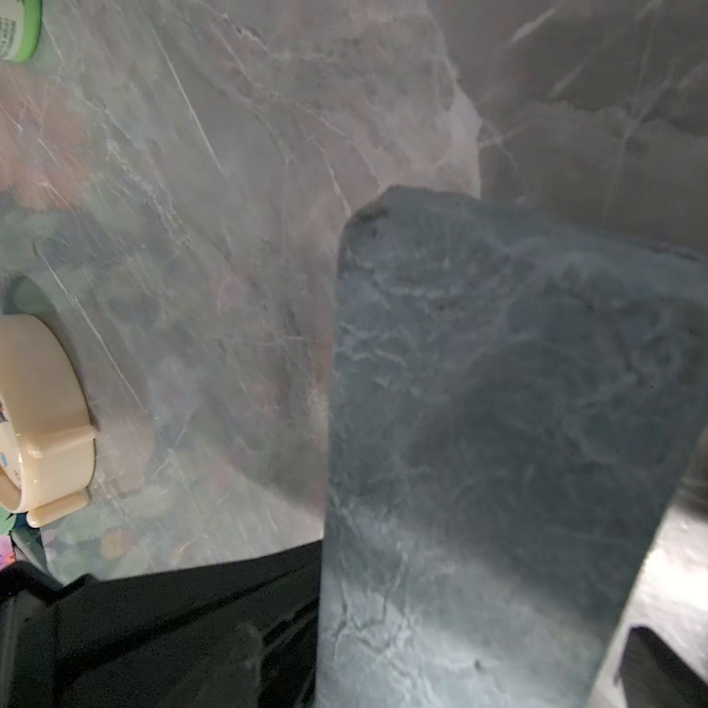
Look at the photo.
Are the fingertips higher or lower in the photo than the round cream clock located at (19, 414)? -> lower
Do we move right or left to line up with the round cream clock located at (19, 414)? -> left
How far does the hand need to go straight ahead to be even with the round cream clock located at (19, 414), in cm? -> 16.9
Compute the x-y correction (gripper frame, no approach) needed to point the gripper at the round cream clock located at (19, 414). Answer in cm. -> 23.8 to the left, 3.9 down
